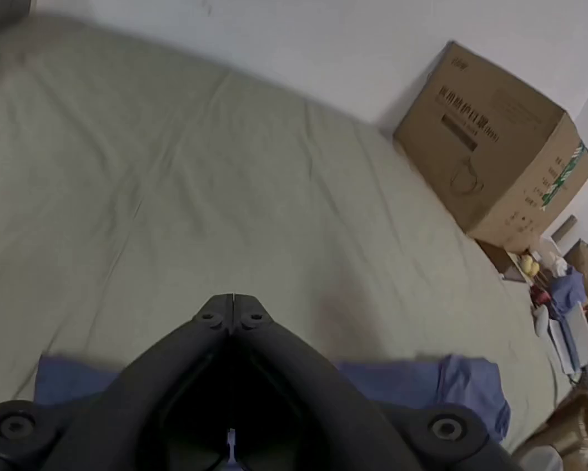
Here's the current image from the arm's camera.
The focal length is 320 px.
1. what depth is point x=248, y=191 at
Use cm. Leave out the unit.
49.8
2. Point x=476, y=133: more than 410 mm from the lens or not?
yes
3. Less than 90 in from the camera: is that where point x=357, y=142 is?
yes
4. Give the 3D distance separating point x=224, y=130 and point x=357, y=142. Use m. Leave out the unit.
0.511
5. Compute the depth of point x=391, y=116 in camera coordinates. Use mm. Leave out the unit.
1241
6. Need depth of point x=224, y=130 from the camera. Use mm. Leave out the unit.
591
